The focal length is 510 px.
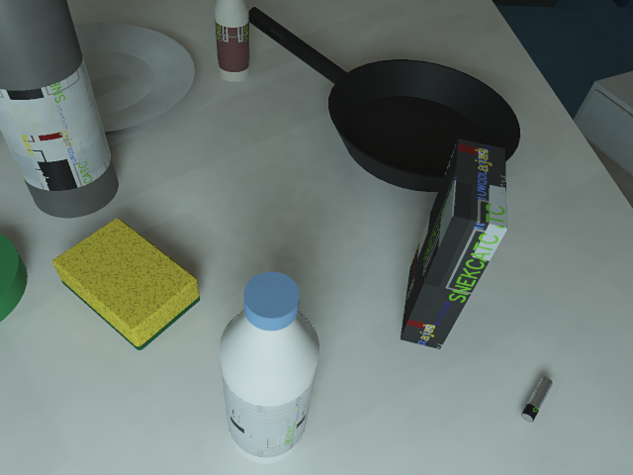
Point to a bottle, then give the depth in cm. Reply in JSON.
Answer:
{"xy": [268, 369], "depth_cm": 29.1}

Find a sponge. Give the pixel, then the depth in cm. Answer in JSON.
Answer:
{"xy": [128, 282], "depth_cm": 45.3}

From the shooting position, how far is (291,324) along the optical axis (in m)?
0.287

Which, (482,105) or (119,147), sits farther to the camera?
(482,105)

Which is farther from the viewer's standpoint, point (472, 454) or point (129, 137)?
point (129, 137)

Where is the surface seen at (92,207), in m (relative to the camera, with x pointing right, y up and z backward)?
(-0.236, 0.032, -0.541)

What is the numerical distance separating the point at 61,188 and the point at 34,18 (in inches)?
6.72

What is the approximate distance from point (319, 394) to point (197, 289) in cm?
14.5

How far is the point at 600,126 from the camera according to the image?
1257 mm

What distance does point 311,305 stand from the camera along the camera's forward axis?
49.5 cm

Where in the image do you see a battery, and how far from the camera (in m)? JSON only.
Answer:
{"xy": [537, 399], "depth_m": 0.440}

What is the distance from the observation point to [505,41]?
869 millimetres

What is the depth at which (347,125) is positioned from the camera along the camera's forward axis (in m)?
0.675

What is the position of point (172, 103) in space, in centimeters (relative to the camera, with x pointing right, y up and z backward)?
(-18.3, 17.0, -65.2)

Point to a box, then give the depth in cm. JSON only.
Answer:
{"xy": [456, 241], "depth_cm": 36.6}

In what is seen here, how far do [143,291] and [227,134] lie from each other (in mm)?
271

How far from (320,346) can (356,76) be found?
39.1 centimetres

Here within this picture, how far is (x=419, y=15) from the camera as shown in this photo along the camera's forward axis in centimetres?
90.3

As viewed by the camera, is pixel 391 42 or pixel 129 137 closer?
pixel 129 137

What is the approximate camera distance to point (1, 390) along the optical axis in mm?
417

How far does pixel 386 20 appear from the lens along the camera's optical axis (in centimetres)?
88.1
